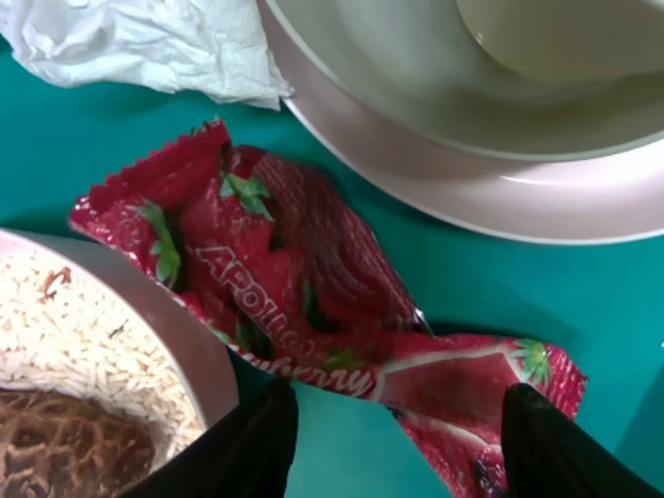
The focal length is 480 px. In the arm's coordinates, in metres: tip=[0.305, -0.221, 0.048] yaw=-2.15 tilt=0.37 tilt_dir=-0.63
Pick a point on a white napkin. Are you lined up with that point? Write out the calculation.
White napkin: at (159, 31)
Spot straight below the gripper: (396, 378)
Offset right in the picture ~ -0.051 m
Offset up in the picture ~ 0.076 m
Picture right, in the arm's axes = (cos(yaw), sin(yaw)) = (cos(-2.15), sin(-2.15)) = (-0.547, -0.837)
Picture up, in the arm's axes = (-sin(yaw), cos(yaw)) = (0.837, -0.547)
Move = offset right * picture right + offset up * picture up = -0.051 * (-0.547, -0.837) + 0.076 * (0.837, -0.547) = (0.092, 0.001) m
Target = tip + move = (0.305, -0.221) + (0.092, 0.001) = (0.397, -0.220) m
Distance to move = sqrt(0.092**2 + 0.001**2) = 0.092 m
Lined up (within 0.02 m)? 0.092 >= 0.02, so no
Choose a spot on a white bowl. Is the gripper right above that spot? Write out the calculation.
White bowl: at (373, 24)
Spot straight below the gripper: (396, 378)
Offset right in the picture ~ -0.006 m
Offset up in the picture ~ 0.087 m
Picture right, in the arm's axes = (cos(yaw), sin(yaw)) = (cos(-2.15), sin(-2.15)) = (-0.547, -0.837)
Picture up, in the arm's axes = (-sin(yaw), cos(yaw)) = (0.837, -0.547)
Move = offset right * picture right + offset up * picture up = -0.006 * (-0.547, -0.837) + 0.087 * (0.837, -0.547) = (0.076, -0.043) m
Target = tip + move = (0.305, -0.221) + (0.076, -0.043) = (0.381, -0.264) m
Distance to move = sqrt(0.076**2 + (-0.043)**2) = 0.087 m
Lined up (within 0.02 m)? 0.087 >= 0.02, so no
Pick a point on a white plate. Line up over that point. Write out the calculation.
White plate: at (635, 194)
Spot straight below the gripper: (396, 378)
Offset right in the picture ~ 0.064 m
Offset up in the picture ~ 0.042 m
Picture right, in the arm's axes = (cos(yaw), sin(yaw)) = (cos(-2.15), sin(-2.15)) = (-0.547, -0.837)
Picture up, in the arm's axes = (-sin(yaw), cos(yaw)) = (0.837, -0.547)
Move = offset right * picture right + offset up * picture up = 0.064 * (-0.547, -0.837) + 0.042 * (0.837, -0.547) = (0.000, -0.077) m
Target = tip + move = (0.305, -0.221) + (0.000, -0.077) = (0.305, -0.298) m
Distance to move = sqrt(0.000**2 + (-0.077)**2) = 0.077 m
Lined up before moving (within 0.02 m)? 0.077 >= 0.02, so no
